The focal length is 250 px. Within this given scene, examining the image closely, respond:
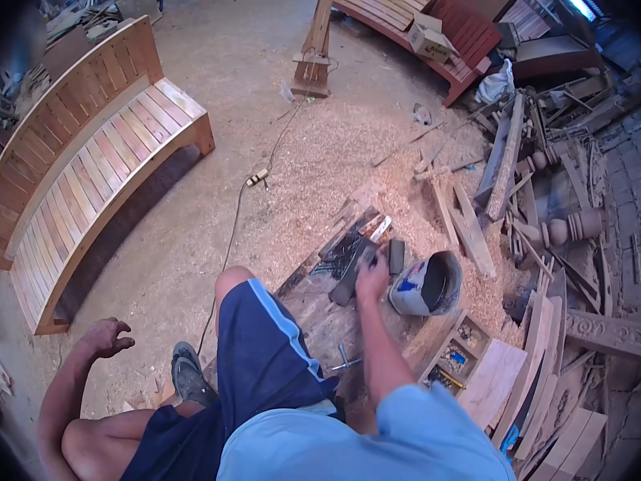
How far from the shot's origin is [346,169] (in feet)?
4.241

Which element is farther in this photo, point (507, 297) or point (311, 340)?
point (507, 297)

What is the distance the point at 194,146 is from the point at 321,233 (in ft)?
3.564

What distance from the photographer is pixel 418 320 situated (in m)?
0.682

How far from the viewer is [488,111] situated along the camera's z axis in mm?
1809

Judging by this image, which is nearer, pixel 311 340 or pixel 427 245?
pixel 311 340

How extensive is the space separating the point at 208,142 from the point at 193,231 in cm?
58.7

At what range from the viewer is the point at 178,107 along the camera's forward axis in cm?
107.6

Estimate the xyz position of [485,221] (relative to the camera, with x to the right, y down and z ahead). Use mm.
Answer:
(757, -87, 945)

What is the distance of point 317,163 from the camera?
135.7 cm

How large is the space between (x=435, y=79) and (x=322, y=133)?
5.863 feet

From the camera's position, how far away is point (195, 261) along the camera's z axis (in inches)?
51.62

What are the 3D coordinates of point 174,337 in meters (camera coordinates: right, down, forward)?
(-0.849, 0.561, 1.162)

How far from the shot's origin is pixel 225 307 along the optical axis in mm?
526

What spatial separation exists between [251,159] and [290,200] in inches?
16.48

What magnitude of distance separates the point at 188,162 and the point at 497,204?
1.786 metres

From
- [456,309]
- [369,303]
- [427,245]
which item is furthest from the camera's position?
[427,245]

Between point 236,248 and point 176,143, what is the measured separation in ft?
2.329

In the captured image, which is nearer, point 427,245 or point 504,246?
point 427,245

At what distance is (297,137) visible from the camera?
4.865 feet

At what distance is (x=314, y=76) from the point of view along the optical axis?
1.565m

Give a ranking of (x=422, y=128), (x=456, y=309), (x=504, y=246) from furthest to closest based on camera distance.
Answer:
1. (x=422, y=128)
2. (x=504, y=246)
3. (x=456, y=309)

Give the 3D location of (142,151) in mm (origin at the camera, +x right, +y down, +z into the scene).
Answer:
(-956, -478, 991)
